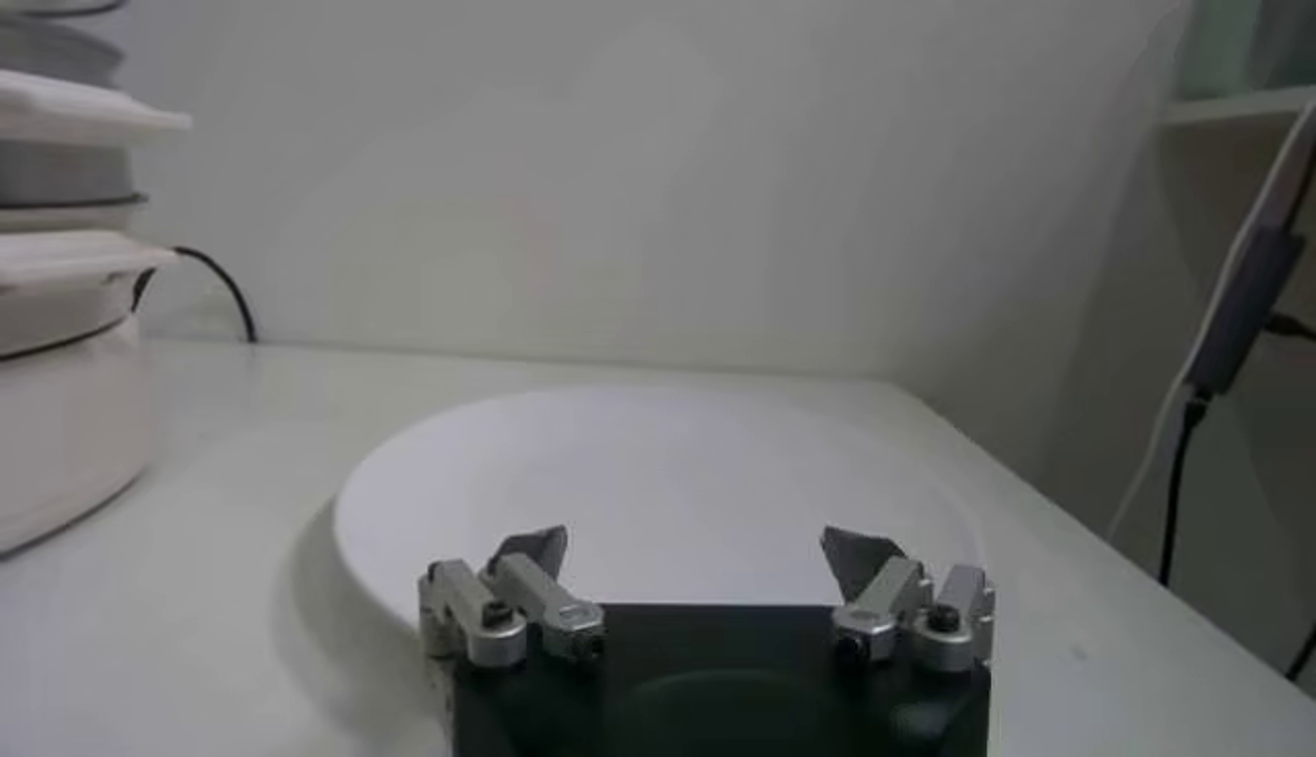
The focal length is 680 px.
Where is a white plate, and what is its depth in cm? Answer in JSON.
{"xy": [696, 482], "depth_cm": 41.0}
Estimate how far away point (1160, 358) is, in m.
0.71
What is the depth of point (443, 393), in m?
0.54
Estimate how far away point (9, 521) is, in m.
0.28
